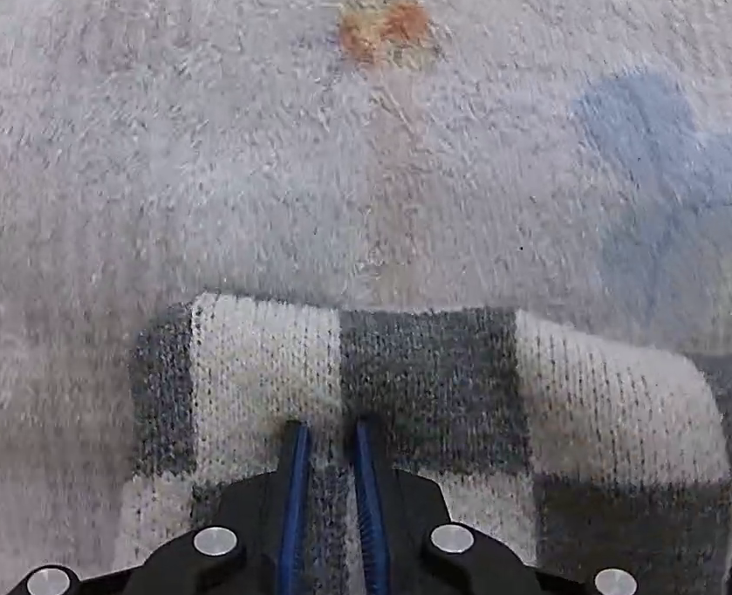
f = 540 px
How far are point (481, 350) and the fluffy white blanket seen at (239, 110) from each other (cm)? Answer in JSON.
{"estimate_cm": 7.5}
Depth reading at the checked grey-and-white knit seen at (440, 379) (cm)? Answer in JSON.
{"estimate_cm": 11.3}
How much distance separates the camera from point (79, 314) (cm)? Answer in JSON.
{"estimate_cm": 11.5}
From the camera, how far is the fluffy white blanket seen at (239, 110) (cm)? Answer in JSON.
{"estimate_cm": 11.3}
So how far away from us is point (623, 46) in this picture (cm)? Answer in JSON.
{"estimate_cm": 11.9}
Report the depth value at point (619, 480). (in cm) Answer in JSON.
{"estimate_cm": 11.2}
